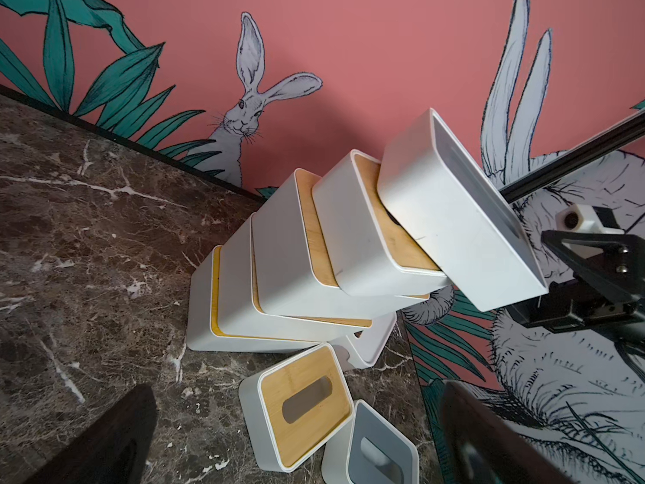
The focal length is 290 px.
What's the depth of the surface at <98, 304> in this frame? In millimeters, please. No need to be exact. Around 367 mm
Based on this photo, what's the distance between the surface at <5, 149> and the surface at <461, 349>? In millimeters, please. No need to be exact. Around 996 mm
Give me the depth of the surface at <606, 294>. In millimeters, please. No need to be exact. Around 303 mm
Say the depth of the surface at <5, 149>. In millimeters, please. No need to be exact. Around 359 mm
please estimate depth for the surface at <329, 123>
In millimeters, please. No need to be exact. Around 580 mm
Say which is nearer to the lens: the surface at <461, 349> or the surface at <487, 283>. The surface at <487, 283>
